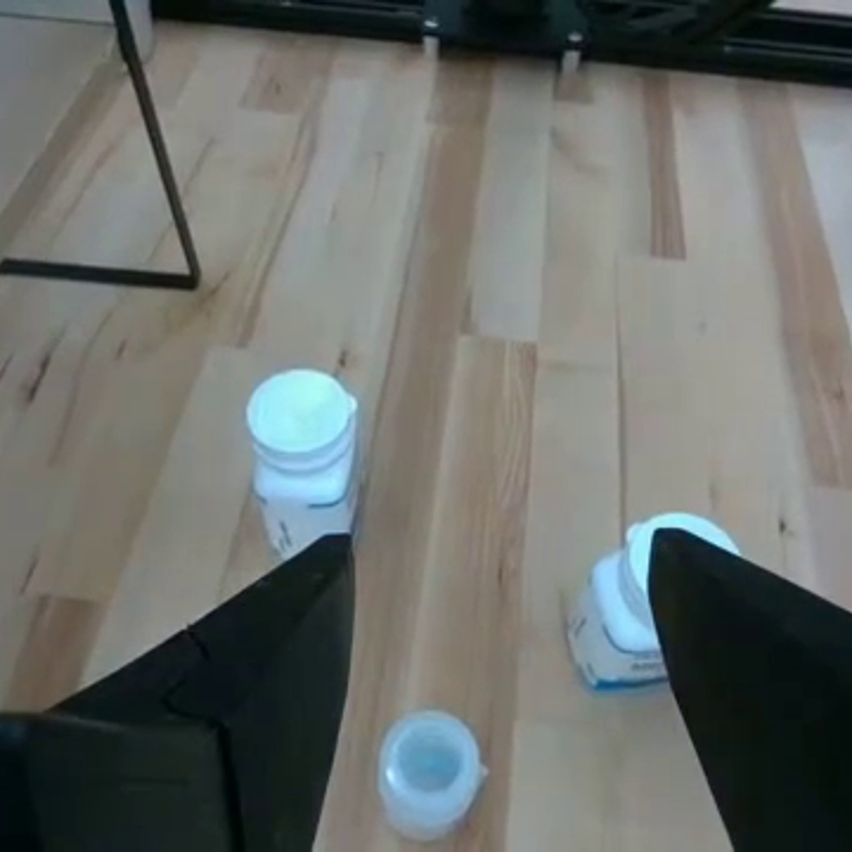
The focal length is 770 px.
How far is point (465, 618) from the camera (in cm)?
33.0
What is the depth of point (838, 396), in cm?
40.8
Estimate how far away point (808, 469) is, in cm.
38.0
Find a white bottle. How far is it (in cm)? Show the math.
Pixel: (299, 412)
Edge pixels: (256, 463), (353, 463)
Apparent size = 353 - 256 = 97 px
Actual size: about 3.6 cm
Depth = focal length * actual size / apparent size = 770 * 3.6 / 97 = 28.6 cm
